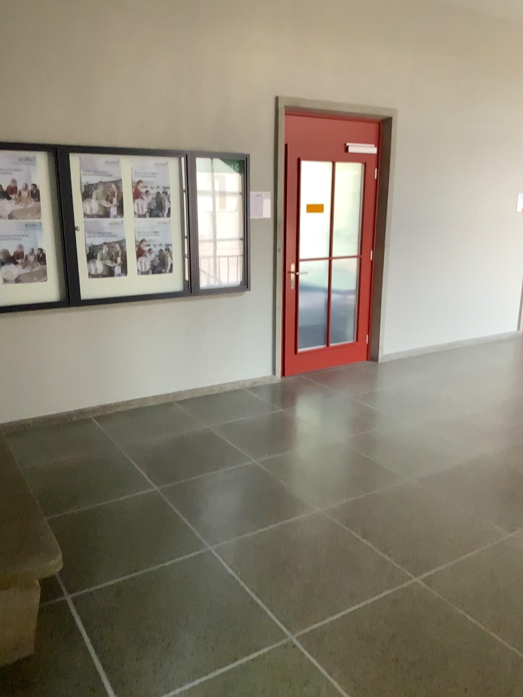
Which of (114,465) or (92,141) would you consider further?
(92,141)

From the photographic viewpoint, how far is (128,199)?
434cm

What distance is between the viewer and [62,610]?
7.68 ft

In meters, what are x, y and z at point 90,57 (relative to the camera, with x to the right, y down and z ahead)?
(-1.17, -1.95, 3.98)

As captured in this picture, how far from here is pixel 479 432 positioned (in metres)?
4.12

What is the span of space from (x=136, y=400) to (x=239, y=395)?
0.87 metres

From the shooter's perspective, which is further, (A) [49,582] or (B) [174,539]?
(B) [174,539]

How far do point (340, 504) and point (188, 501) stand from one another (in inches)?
32.9

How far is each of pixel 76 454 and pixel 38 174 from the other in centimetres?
192

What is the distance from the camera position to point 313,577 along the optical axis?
255 centimetres

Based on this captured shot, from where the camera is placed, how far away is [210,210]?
15.4 ft

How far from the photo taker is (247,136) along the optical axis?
478 cm

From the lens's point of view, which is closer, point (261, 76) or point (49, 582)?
point (49, 582)

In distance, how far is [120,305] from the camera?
4477 mm

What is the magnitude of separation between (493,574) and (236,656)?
1219 millimetres

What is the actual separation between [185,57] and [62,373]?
2544 mm

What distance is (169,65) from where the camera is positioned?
4.28 m

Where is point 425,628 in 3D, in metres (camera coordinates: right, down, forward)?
(0.64, 1.12, 2.25)

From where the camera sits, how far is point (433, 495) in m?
3.24

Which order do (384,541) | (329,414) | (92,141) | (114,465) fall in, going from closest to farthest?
(384,541)
(114,465)
(92,141)
(329,414)

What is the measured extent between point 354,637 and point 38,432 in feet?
8.99

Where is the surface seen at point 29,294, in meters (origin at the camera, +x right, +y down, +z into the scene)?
(-1.62, -0.33, 4.08)

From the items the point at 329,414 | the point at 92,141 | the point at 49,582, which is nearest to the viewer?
the point at 49,582
